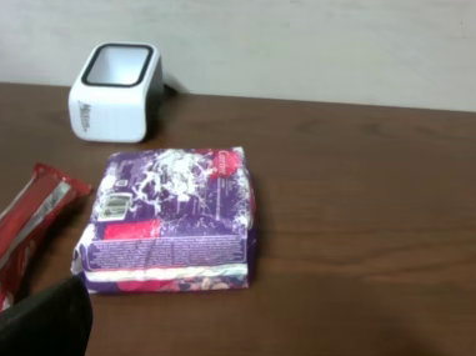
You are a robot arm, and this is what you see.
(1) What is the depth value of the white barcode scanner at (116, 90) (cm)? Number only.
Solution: 45.5
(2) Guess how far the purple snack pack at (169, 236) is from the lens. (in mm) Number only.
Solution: 270
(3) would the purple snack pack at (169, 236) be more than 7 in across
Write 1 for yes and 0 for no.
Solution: 0
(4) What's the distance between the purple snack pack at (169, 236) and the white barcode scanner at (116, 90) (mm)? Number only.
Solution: 252
